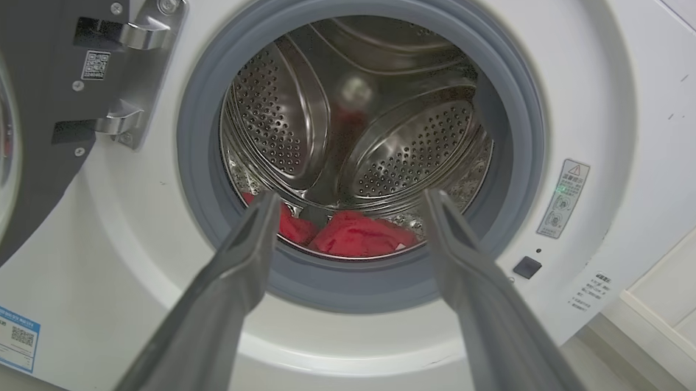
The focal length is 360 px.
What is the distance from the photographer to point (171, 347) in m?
0.066

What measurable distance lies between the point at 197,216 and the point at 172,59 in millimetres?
151

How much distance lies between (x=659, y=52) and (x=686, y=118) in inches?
2.59

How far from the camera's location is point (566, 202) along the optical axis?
34.9cm

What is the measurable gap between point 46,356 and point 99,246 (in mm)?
209

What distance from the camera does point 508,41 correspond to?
0.929 feet

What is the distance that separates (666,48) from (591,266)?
0.207 meters

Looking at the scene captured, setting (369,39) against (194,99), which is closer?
(194,99)

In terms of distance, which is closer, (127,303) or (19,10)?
(19,10)

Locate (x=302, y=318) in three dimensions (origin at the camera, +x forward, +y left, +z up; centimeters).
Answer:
(43.1, 5.3, -14.2)

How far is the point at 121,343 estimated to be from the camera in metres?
0.432

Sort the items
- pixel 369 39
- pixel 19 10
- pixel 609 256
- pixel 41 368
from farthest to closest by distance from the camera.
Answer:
pixel 369 39
pixel 41 368
pixel 609 256
pixel 19 10

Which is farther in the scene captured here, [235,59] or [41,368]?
[41,368]

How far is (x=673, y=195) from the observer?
32.0cm

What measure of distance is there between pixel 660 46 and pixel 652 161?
0.323 feet

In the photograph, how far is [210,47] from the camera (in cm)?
29.6

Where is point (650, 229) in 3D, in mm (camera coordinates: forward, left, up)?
(337, -289, -33)

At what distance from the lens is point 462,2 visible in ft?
0.895

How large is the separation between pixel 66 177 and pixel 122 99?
78 mm

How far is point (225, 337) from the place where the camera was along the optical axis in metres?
0.075

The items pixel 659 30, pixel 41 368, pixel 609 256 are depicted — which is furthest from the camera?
pixel 41 368

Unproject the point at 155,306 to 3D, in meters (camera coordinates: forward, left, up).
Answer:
(0.401, 0.208, -0.120)

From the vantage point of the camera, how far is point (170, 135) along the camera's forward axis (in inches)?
13.14
